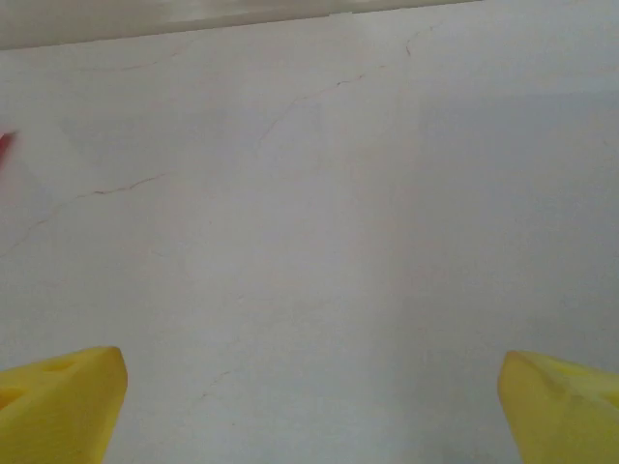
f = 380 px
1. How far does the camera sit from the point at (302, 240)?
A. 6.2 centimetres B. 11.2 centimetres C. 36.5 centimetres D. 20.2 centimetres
D
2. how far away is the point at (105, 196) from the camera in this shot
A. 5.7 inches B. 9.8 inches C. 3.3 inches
B
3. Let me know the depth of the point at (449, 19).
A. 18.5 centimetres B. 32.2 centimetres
B
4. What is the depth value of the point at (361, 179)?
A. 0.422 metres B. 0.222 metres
B
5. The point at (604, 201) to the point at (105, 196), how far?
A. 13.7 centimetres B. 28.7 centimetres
B
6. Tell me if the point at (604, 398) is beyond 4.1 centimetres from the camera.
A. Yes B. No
A
